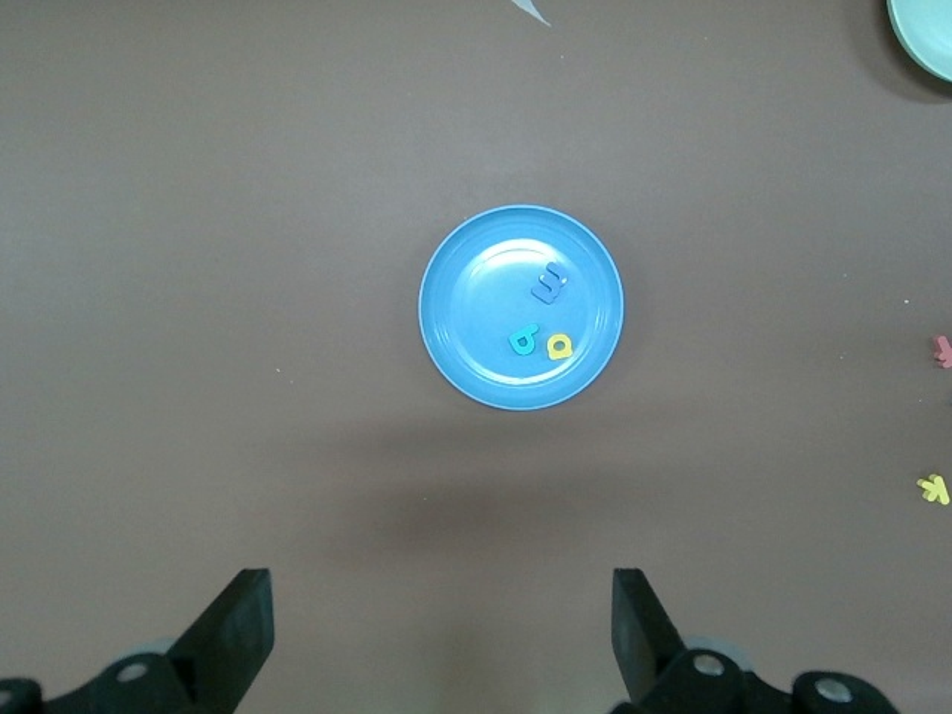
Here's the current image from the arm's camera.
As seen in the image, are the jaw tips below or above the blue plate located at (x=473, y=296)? below
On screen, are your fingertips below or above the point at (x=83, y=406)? below
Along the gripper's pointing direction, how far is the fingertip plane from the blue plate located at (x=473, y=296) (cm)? 41.6
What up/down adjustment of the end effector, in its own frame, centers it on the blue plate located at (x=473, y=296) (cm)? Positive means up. 9.2
